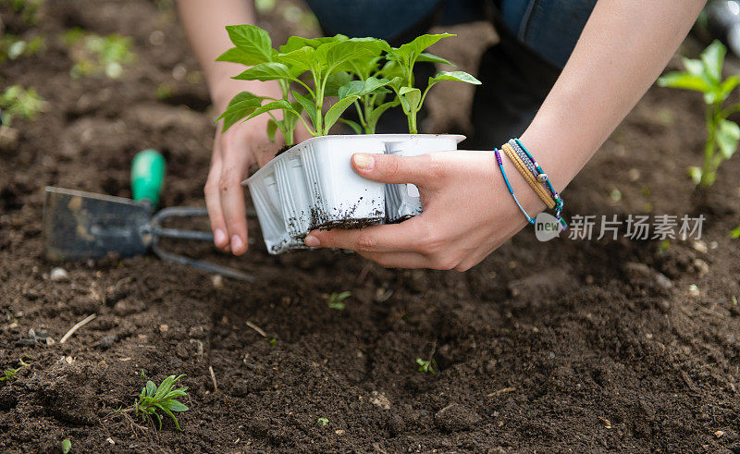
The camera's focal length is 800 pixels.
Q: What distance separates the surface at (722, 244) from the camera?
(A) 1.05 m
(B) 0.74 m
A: (B)
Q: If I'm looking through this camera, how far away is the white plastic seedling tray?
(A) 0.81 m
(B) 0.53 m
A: (B)
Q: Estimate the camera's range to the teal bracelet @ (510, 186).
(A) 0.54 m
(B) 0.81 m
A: (A)
